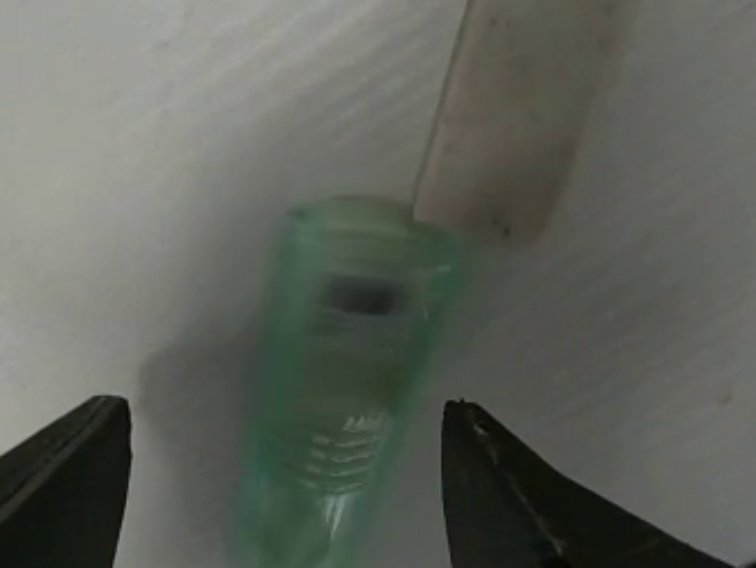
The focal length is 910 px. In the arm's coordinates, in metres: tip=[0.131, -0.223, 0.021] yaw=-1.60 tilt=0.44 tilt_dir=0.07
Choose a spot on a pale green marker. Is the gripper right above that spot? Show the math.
Pale green marker: pixel (343, 426)
Going straight down, the gripper lands at: (280, 420)
Error right in the image ≈ 0.011 m
Error up in the image ≈ 0.001 m
Image right, in the arm's axes = (cos(yaw), sin(yaw)) = (cos(-1.60), sin(-1.60)) = (-0.029, -1.000)
Image up, in the arm's axes = (-sin(yaw), cos(yaw)) = (1.000, -0.029)
Move = error right × image right + error up × image up = 0.011 × (-0.029, -1.000) + 0.001 × (1.000, -0.029) = (0.001, -0.011) m
Target = tip + move = (0.131, -0.223) + (0.001, -0.011) = (0.132, -0.234) m
Length of the move = √(0.001² + (-0.011)²) = 0.011 m
Lined up (within 0.02 m)? 0.011 < 0.02, so yes
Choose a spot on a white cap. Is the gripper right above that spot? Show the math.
White cap: pixel (538, 35)
Going straight down, the gripper lands at: (280, 420)
Error right in the image ≈ 0.036 m
Error up in the image ≈ 0.062 m
Image right, in the arm's axes = (cos(yaw), sin(yaw)) = (cos(-1.60), sin(-1.60)) = (-0.029, -1.000)
Image up, in the arm's axes = (-sin(yaw), cos(yaw)) = (1.000, -0.029)
Move = error right × image right + error up × image up = 0.036 × (-0.029, -1.000) + 0.062 × (1.000, -0.029) = (0.061, -0.038) m
Target = tip + move = (0.131, -0.223) + (0.061, -0.038) = (0.192, -0.261) m
Length of the move = √(0.061² + (-0.038)²) = 0.072 m
Lined up (within 0.02 m)? 0.072 ≥ 0.02, so no
